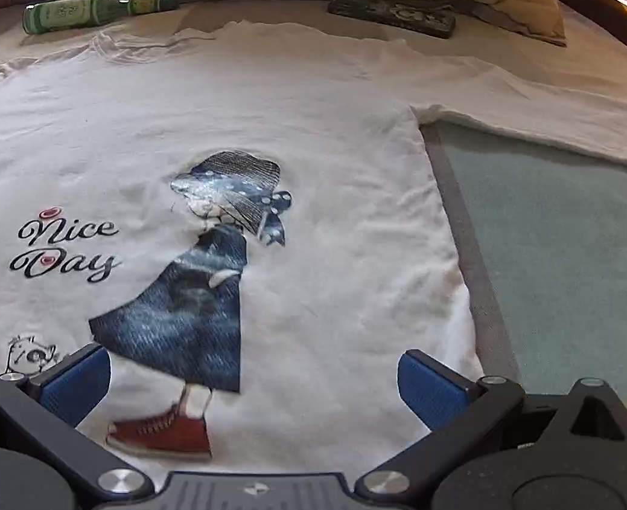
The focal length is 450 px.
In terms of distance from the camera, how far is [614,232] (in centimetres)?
23.9

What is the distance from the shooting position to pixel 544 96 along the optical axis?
0.375 m

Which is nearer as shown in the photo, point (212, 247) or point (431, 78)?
point (212, 247)

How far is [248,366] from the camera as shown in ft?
0.579

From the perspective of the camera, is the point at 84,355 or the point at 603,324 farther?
the point at 603,324

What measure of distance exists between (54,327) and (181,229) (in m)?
0.084

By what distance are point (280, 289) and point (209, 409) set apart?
0.066 m

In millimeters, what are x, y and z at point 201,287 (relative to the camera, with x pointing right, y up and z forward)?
(-51, -15, 201)

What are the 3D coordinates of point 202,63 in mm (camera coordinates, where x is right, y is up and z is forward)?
(-102, 183, 392)

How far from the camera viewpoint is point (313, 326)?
192 millimetres

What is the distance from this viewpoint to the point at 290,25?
44.5 cm

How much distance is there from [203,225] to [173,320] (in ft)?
0.204

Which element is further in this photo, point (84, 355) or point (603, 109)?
point (603, 109)

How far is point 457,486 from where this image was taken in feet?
0.183

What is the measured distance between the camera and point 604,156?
29.5 cm

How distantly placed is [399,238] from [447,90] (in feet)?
0.637

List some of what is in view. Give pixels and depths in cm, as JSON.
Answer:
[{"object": "bed", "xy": [592, 255], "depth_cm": 22.6}, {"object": "blue dress", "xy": [203, 280], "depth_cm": 20.5}, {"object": "small cat drawing", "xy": [29, 351], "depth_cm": 17.0}]

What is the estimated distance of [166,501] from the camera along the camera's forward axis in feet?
0.166
